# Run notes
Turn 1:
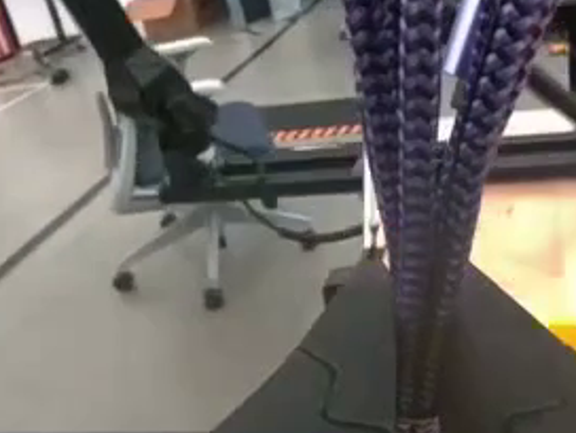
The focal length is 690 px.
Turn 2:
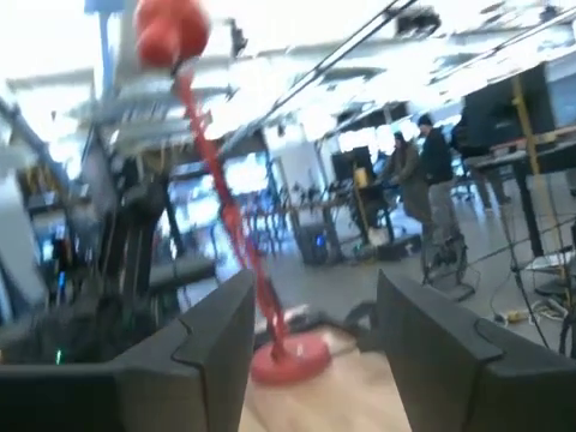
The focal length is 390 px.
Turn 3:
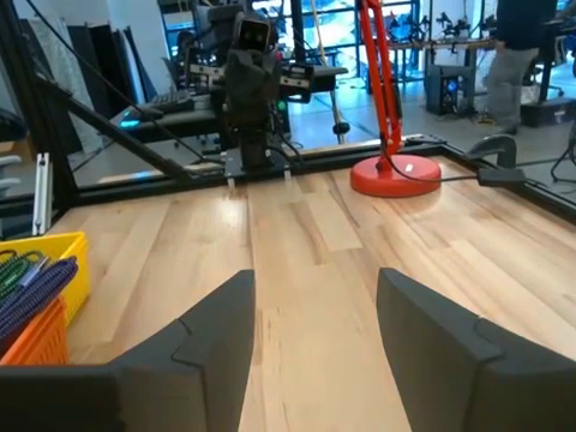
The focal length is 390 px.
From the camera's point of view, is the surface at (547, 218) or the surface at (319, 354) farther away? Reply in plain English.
Depth comparison of the surface at (319, 354) and the surface at (547, 218): the farther is the surface at (547, 218).

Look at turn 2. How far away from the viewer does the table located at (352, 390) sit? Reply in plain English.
The camera sees the table located at (352, 390) at a depth of 57 cm.

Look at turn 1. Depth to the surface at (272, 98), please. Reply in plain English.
Seen from the camera, the surface at (272, 98) lies at a depth of 386 cm.

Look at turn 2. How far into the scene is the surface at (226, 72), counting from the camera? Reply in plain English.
From where the picture was taken, the surface at (226, 72) is about 467 cm away.

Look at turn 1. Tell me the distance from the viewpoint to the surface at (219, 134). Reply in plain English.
The z-distance from the camera to the surface at (219, 134) is 81 cm.

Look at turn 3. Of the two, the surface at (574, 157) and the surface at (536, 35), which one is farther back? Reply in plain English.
When the surface at (574, 157) and the surface at (536, 35) are compared by camera distance, the farther is the surface at (536, 35).

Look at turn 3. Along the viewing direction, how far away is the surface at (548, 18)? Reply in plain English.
From the look of it, the surface at (548, 18) is 383 cm from the camera.

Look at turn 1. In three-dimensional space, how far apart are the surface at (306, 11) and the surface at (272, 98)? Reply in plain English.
From the surface at (306, 11) to the surface at (272, 98) it is 222 cm.

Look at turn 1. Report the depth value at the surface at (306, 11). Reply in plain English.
The camera is separated from the surface at (306, 11) by 579 cm.

